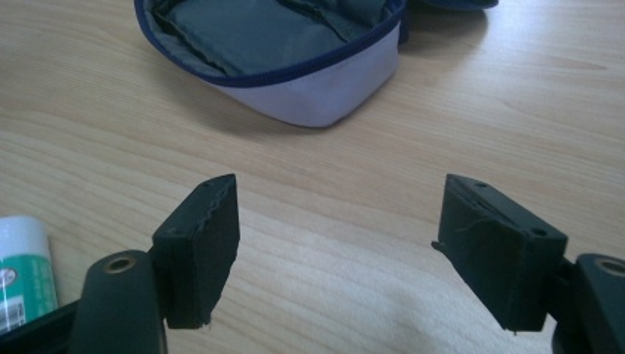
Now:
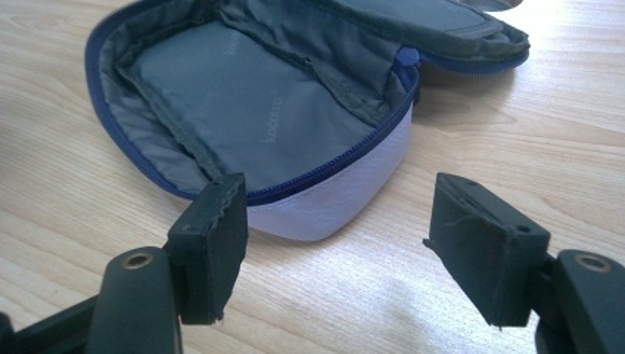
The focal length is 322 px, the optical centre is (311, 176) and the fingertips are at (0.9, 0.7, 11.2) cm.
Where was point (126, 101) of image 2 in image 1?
[164, 35]
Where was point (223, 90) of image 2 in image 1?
[245, 31]
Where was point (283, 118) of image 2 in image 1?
[296, 49]
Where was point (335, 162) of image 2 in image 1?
[335, 52]
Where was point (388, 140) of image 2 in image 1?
[380, 44]
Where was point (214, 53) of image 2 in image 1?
[238, 6]
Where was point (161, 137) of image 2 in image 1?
[195, 57]
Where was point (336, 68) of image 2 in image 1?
[341, 16]
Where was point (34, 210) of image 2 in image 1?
[86, 116]
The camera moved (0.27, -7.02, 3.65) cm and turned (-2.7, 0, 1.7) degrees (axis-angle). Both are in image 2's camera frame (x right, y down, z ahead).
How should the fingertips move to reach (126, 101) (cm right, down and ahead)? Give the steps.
In image 1: (164, 35)
Lens distortion: small
Corrected for the turn = (164, 35) rotated by (2.7, 0, -1.7) degrees = (156, 21)
Parallax in y = 21 - 101 = -80 px
Pixels from centre = 21 - 176 = -155 px
Depth = (focal length * move down - pixels from centre * move ahead) / parallax = (322 * (-7.02) - (-155) * 3.65) / (-80) = (-2260.44 - (-565.75)) / (-80) = -1694.69 / (-80) = 21.2 cm
Right of the camera ~ -12.4 cm
Down from the camera ~ -5.0 cm
From the fingertips = (right, down, depth) - fingertips = (-12.4, -5.0, 21.2) - (0.9, 0.7, 11.2) = (-13.3, -5.7, 10.0) cm
Is that point where the fingertips would close? no
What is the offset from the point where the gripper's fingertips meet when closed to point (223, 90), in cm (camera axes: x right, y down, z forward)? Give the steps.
In image 1: (245, 31)
Lens distortion: small
Corrected for the turn = (245, 31) rotated by (2.7, 0, -1.7) degrees = (239, 14)
Parallax in y = 14 - 90 = -76 px
Pixels from centre = 14 - 176 = -162 px
Depth = (focal length * move down - pixels from centre * move ahead) / parallax = (322 * (-7.02) - (-162) * 3.65) / (-76) = (-2260.44 - (-591.3)) / (-76) = -1669.14 / (-76) = 22.0 cm
Right of the camera = (x - centre x) * depth / focal length = (223 - 311) * 22.0 / 322 = -6.0 cm
Down from the camera = (y - centre y) * depth / focal length = (90 - 176) * 22.0 / 322 = -5.9 cm
From the fingertips = (right, down, depth) - fingertips = (-6.0, -5.9, 22.0) - (0.9, 0.7, 11.2) = (-6.9, -6.6, 10.8) cm
Is that point where the fingertips would close? no
